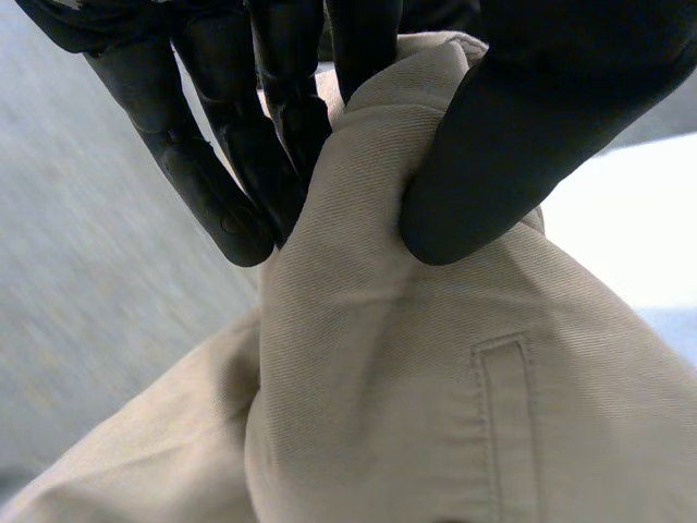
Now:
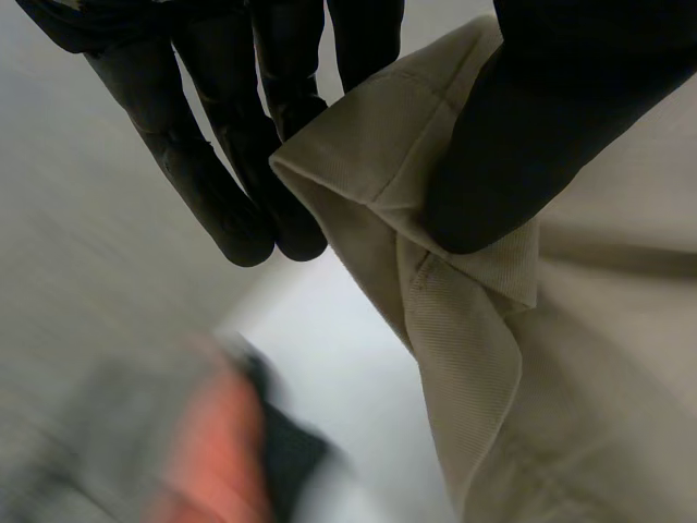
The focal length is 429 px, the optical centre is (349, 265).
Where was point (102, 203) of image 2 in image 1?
[62, 286]
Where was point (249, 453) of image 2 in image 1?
out of view
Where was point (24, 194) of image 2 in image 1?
out of view
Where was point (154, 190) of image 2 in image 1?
[115, 282]
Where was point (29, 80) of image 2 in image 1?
[30, 173]
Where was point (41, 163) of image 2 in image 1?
[16, 243]
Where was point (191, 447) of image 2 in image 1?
out of view
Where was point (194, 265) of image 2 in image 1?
[135, 358]
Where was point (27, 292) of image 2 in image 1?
out of view
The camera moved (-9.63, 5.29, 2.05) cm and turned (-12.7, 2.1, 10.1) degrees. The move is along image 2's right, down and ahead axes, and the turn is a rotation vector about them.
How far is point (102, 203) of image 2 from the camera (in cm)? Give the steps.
Match in image 1: (62, 286)
Lens distortion: small
With the camera's turn undone = (62, 286) rotated by (12.7, -2.1, -10.1) degrees = (38, 243)
Parallax in x = 38 − 102 = -64 px
Pixels from centre = 38 − 349 = -311 px
Depth = (focal length × move right − pixels from centre × move ahead) ÷ parallax = (429 × (-9.63) − (-311) × 2.05) ÷ (-64) = (-4131.27 − (-637.55)) ÷ (-64) = -3493.72 ÷ (-64) = 54.6 cm
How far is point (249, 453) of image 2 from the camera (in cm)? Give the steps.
Match in image 1: out of view, so can't triangulate
Depth by eye ≈ 31.3 cm
